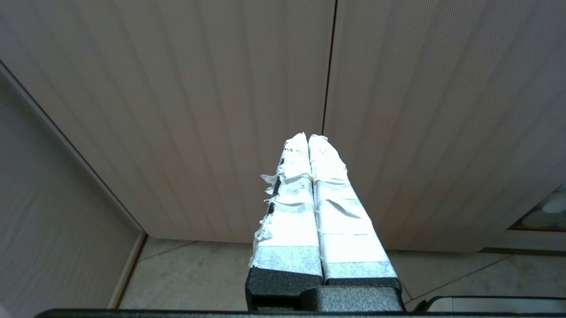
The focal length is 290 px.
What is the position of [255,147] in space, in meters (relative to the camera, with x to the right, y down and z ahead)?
(-0.045, -0.025, 0.462)

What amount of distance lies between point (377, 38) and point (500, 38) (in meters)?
0.13

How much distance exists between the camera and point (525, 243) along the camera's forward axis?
0.71m

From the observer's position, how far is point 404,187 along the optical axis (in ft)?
1.71

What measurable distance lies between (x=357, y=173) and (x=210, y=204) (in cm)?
31.4

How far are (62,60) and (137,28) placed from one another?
4.82 inches

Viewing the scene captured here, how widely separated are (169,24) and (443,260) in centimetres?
81.7

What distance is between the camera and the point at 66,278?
0.55 metres

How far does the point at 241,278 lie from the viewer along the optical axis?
74.5cm

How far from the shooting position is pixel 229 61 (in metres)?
0.35

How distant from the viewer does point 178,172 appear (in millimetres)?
531

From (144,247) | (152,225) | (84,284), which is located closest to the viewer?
(84,284)

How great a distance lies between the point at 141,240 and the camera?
783mm

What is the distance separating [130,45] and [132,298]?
2.079ft

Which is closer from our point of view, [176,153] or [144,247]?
[176,153]

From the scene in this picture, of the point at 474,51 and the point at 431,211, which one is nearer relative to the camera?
the point at 474,51

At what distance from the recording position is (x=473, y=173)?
47.9 centimetres

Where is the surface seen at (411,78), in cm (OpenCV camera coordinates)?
(15.6, -10.3, 35.1)

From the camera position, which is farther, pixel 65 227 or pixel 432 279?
pixel 432 279

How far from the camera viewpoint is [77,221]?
0.57m

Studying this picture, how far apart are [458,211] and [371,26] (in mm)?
445

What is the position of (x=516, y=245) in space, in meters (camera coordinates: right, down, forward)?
(0.593, 0.211, 0.726)

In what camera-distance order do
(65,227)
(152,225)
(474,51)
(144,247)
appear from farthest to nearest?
(144,247) > (152,225) > (65,227) > (474,51)
